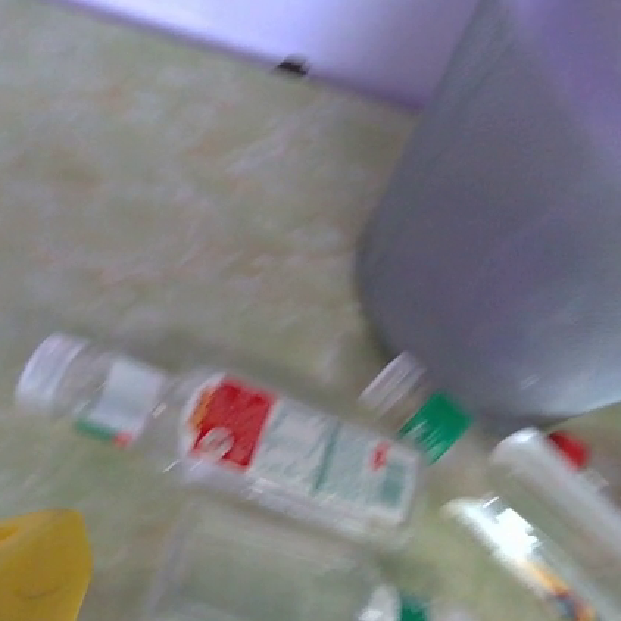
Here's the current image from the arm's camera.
<question>If a wiper moved leftward across the whole photo, which would it pass later, the red cap @ (570, 448) or the bottle @ (219, 430)?</question>
<answer>the bottle</answer>
<question>Gust hitting the red cap @ (570, 448) on its centre-facing side: would it move left or right in the photo?</question>
<answer>right</answer>
